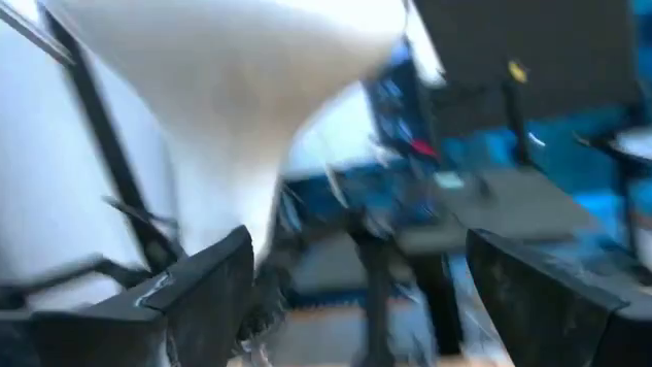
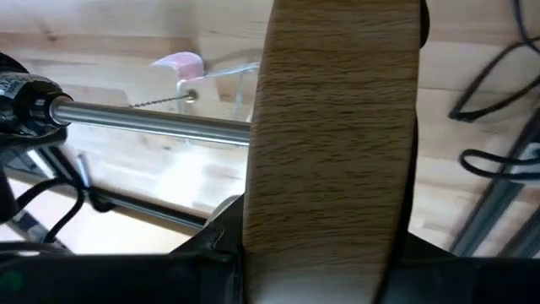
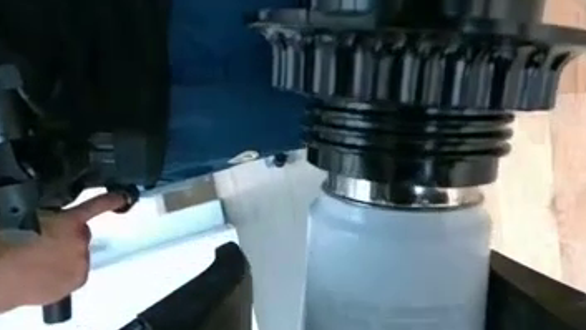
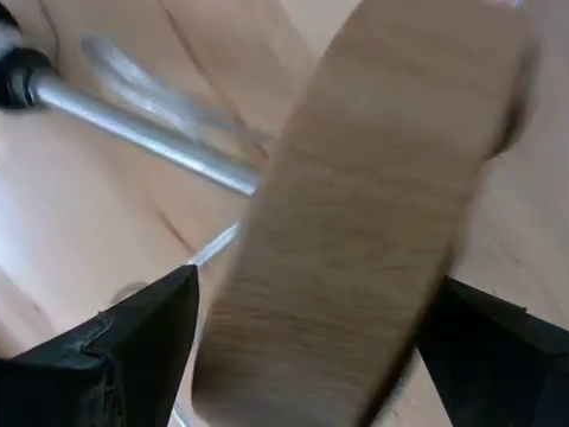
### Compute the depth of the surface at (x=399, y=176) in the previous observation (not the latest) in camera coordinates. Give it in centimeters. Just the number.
8.3

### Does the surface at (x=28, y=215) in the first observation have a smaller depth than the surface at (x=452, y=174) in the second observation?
Nope.

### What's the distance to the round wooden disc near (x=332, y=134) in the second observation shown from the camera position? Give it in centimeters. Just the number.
6.4

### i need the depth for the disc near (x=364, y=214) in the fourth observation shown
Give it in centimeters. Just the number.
6.8

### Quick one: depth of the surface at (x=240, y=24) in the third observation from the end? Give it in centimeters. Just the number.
30.8

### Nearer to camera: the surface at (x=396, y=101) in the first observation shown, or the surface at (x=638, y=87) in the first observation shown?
surface at (x=396, y=101) in the first observation shown

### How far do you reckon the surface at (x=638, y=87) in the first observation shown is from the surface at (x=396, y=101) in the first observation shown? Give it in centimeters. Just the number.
157.4

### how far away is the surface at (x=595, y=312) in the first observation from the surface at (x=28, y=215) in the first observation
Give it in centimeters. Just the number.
120.2

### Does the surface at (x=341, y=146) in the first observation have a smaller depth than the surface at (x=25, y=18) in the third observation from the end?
Nope.

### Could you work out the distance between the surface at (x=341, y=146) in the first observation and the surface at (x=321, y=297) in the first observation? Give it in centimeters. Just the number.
165.3

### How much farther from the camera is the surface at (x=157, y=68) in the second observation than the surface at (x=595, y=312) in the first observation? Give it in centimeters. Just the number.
33.2

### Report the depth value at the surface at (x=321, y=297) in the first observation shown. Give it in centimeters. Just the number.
94.6

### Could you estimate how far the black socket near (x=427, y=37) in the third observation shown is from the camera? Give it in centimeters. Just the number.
7.4

